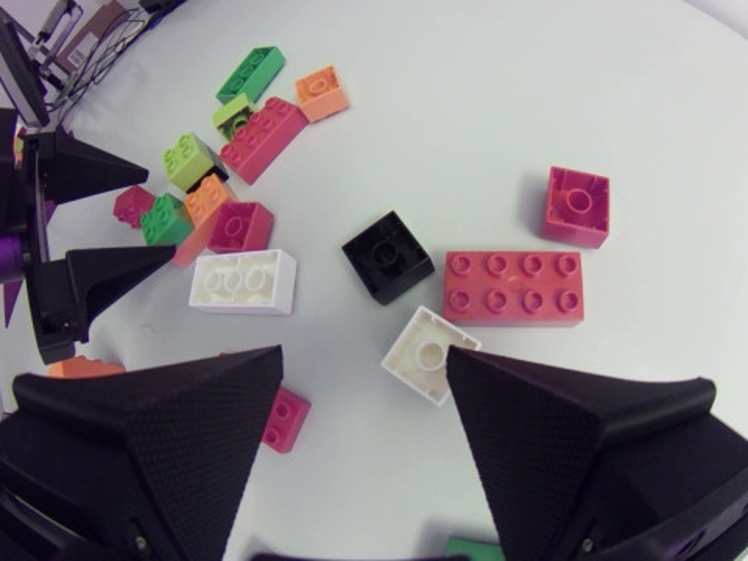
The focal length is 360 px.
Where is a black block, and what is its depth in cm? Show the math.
Position in the image: (388, 257)
Endpoints: (367, 230), (409, 288)
Apparent size = sqrt((409 - 367)^2 + (288 - 230)^2) = 72 px
True size ≈ 3.5 cm
Distance from the camera = focal length * true size / apparent size = 360 * 3.5 / 72 = 17.5 cm
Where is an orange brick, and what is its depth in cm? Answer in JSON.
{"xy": [323, 100], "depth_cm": 22.1}
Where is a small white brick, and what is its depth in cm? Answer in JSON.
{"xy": [243, 281], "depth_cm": 18.7}
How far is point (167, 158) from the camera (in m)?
0.225
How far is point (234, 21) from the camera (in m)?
0.375
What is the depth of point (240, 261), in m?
0.192
